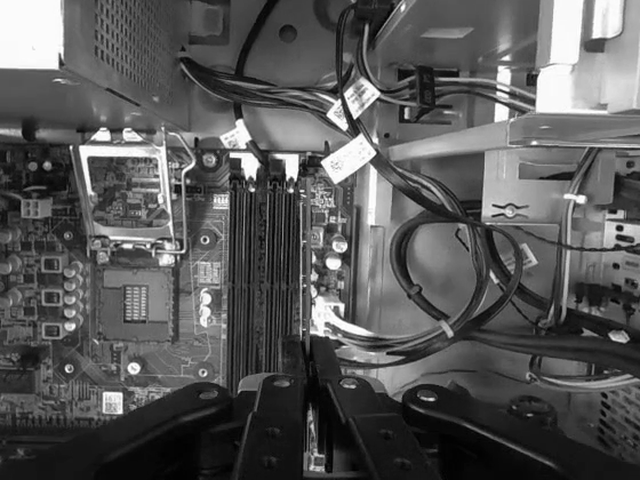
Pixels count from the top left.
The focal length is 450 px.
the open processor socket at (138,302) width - 4.0cm
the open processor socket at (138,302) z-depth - 24.9cm
